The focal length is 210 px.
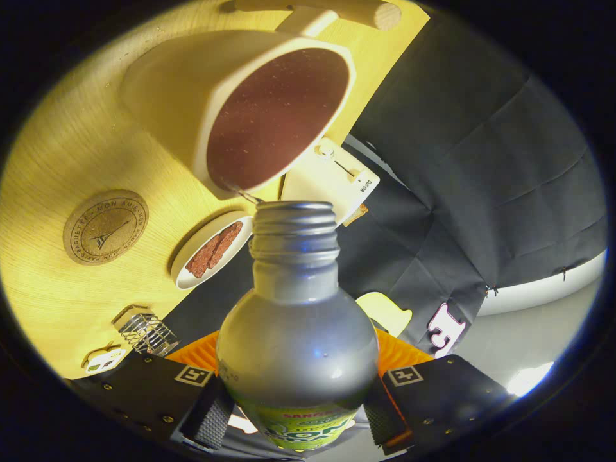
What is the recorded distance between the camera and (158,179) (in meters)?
0.148

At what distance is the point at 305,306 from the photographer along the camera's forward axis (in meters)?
0.071

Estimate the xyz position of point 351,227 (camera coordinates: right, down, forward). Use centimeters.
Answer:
(16.3, -1.6, 78.2)

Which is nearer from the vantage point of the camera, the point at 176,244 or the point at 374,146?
the point at 176,244

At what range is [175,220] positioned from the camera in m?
0.215

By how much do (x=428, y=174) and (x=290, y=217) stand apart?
956 millimetres

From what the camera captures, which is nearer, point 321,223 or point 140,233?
point 321,223

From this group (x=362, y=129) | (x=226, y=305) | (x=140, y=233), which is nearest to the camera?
(x=140, y=233)

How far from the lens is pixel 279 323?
0.066m

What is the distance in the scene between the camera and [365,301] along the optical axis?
0.718 meters

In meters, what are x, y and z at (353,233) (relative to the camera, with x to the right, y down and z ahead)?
(0.170, 0.009, 0.779)

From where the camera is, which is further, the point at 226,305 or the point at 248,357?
the point at 226,305

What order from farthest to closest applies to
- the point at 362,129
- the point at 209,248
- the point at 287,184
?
the point at 362,129 → the point at 287,184 → the point at 209,248

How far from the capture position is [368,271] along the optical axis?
75.7cm

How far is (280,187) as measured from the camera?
1.428ft

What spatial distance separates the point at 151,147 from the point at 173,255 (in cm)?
19.9

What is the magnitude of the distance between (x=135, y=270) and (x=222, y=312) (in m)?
0.446

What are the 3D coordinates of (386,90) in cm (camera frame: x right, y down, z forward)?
(31.7, -64.6, 60.9)

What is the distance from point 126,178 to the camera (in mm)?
111

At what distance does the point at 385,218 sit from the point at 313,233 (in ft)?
2.760

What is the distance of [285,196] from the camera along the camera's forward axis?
1.423 feet

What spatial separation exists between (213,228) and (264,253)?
0.225 meters

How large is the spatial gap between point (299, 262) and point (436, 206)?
1.051 meters
